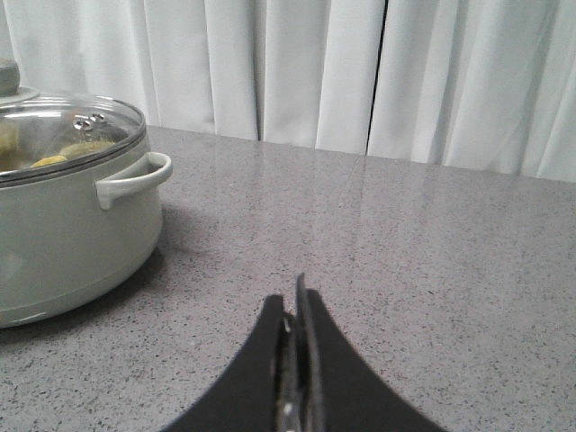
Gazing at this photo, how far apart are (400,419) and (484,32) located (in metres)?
0.685

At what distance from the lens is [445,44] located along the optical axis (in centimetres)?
66.0

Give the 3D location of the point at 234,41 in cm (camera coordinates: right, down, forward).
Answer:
(-8.5, -27.3, 74.2)

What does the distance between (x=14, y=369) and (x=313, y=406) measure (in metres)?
0.344

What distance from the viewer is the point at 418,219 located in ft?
1.856

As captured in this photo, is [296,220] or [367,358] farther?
[296,220]

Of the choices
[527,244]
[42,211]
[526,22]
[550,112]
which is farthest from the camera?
[550,112]

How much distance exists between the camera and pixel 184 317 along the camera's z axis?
1.272ft

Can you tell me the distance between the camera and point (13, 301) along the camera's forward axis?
0.332m

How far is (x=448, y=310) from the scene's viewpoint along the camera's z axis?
411mm

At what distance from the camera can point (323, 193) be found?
0.627 meters

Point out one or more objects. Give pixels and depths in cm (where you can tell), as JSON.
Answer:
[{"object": "pot", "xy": [62, 244], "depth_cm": 33.7}, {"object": "glass lid", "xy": [81, 126]}]

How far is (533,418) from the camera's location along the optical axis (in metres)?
0.310

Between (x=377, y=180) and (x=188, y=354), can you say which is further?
(x=377, y=180)

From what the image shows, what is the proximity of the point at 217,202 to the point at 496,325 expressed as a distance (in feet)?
1.167

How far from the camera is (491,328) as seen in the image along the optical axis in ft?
1.281

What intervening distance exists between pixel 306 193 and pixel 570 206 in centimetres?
36.4

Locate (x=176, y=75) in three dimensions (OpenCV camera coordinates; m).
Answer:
(-0.197, -0.237, 0.807)
